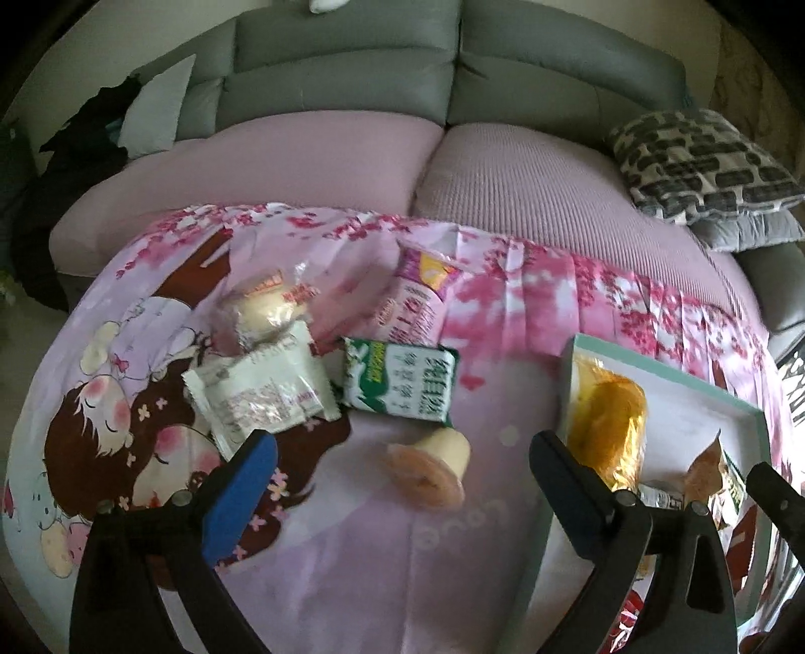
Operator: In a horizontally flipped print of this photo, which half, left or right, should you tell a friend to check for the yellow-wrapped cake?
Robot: left
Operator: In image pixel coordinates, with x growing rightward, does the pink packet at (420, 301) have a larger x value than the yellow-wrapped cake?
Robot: no
